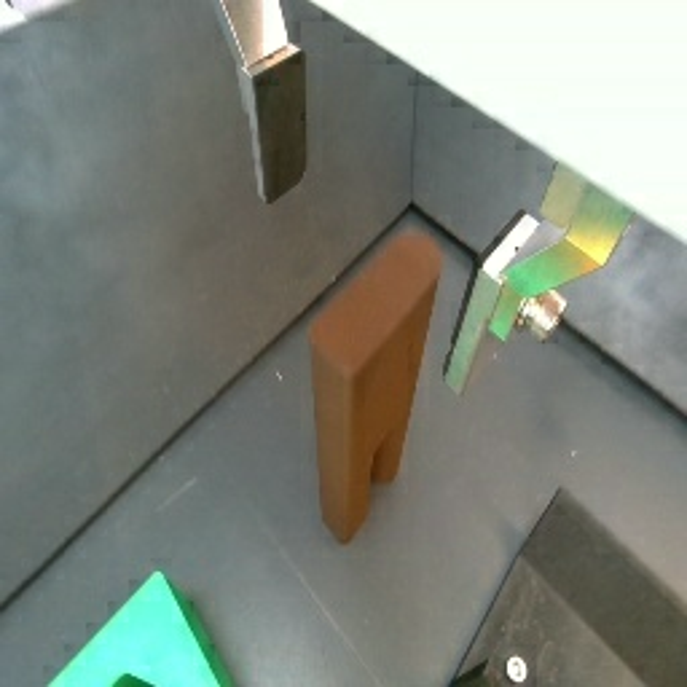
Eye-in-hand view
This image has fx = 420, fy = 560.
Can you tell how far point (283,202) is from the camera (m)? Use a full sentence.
Looking through the camera, point (283,202) is about 0.333 metres away.
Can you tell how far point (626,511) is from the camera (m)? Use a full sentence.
Looking through the camera, point (626,511) is about 0.277 metres away.
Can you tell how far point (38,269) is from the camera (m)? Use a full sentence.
Looking through the camera, point (38,269) is about 0.251 metres away.
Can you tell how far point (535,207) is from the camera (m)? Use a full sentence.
Looking through the camera, point (535,207) is about 0.350 metres away.
